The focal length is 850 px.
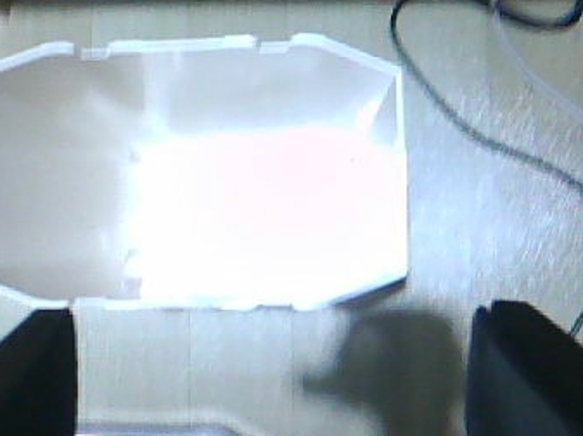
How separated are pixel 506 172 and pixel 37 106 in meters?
0.604

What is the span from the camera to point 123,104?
0.770 m

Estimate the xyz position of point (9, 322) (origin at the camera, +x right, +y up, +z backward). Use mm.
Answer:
(-337, -125, -1037)

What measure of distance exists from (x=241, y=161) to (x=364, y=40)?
8.78 inches

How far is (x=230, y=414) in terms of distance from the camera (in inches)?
41.00

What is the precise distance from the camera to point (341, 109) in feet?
2.575

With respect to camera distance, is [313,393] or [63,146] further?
[313,393]

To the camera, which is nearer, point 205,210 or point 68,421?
point 68,421

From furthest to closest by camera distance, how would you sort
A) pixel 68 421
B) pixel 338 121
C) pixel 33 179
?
pixel 338 121, pixel 33 179, pixel 68 421

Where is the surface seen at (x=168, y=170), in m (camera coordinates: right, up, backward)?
(-0.148, 0.058, -1.034)

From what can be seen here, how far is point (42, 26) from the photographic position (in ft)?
3.495

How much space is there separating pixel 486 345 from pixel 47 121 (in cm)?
65.5

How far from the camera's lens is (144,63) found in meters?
0.633

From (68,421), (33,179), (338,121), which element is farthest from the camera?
(338,121)

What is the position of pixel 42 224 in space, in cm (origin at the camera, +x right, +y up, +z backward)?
(-21.3, -0.5, -73.5)

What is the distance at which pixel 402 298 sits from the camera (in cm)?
104.9

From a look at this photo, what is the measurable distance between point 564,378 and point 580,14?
41.80 inches

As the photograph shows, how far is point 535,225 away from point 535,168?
71 mm

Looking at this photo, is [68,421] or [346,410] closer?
[68,421]

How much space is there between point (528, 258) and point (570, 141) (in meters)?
0.156

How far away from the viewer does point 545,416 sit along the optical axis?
98 millimetres

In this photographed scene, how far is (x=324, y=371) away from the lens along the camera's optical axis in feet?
3.416

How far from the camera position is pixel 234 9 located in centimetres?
108.1
